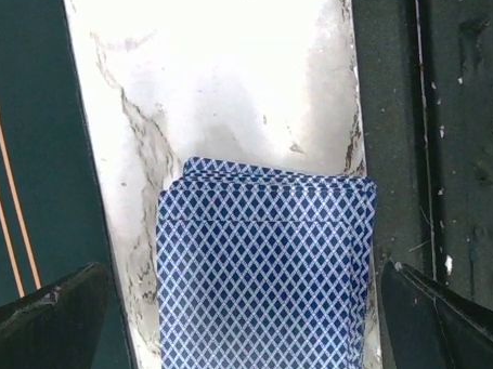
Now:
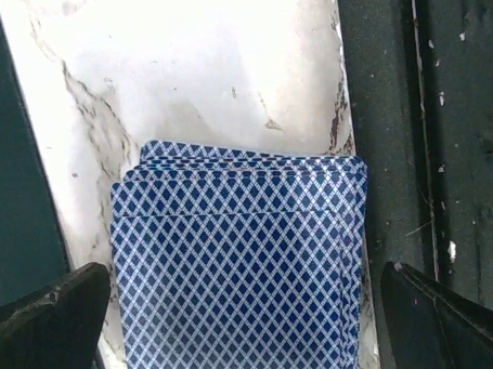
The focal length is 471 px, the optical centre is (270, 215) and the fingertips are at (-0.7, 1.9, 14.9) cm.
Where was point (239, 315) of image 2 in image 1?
[262, 310]
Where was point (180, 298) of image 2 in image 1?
[211, 292]
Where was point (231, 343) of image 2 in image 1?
[253, 334]
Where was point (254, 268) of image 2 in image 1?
[276, 269]
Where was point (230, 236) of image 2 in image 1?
[257, 240]
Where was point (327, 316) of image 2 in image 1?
[338, 314]
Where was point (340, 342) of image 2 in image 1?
[348, 338]
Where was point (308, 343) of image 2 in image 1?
[320, 337]
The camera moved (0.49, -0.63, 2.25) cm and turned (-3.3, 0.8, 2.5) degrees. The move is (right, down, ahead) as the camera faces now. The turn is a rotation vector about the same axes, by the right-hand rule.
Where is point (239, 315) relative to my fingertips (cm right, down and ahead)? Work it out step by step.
Match in image 1: (262, 310)
Lens distortion: small
With the camera's turn undone = (262, 310) rotated by (3.3, -0.8, -2.5) degrees = (259, 282)
Shift in y = 282 − 315 = -33 px
Pixels from centre = 282 − 215 = 67 px
Depth = (focal length × move down − pixels from centre × move ahead) ÷ shift = (471 × (-0.63) − 67 × 2.25) ÷ (-33) = (-296.73 − 150.75) ÷ (-33) = -447.48 ÷ (-33) = 13.6 cm
Right of the camera = (x − centre x) × depth ÷ focal length = (239 − 270) × 13.6 ÷ 471 = -0.9 cm
Down from the camera = (y − centre y) × depth ÷ focal length = (315 − 215) × 13.6 ÷ 471 = 2.9 cm
From the fingertips = (right, down, depth) − fingertips = (-0.9, 2.9, 13.6) − (-0.7, 1.9, 14.9) = (-0.2, 1.0, -1.3) cm
Between the fingers? yes
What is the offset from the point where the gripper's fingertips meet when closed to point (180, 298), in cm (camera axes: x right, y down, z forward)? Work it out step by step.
Match in image 1: (211, 292)
Lens distortion: small
With the camera's turn undone = (211, 292) rotated by (3.3, -0.8, -2.5) degrees = (208, 267)
Shift in y = 267 − 298 = -31 px
Pixels from centre = 267 − 215 = 52 px
Depth = (focal length × move down − pixels from centre × move ahead) ÷ shift = (471 × (-0.63) − 52 × 2.25) ÷ (-31) = (-296.73 − 117) ÷ (-31) = -413.73 ÷ (-31) = 13.3 cm
Right of the camera = (x − centre x) × depth ÷ focal length = (180 − 270) × 13.3 ÷ 471 = -2.5 cm
Down from the camera = (y − centre y) × depth ÷ focal length = (298 − 215) × 13.3 ÷ 471 = 2.3 cm
From the fingertips = (right, down, depth) − fingertips = (-2.5, 2.3, 13.3) − (-0.7, 1.9, 14.9) = (-1.8, 0.4, -1.6) cm
Between the fingers? yes
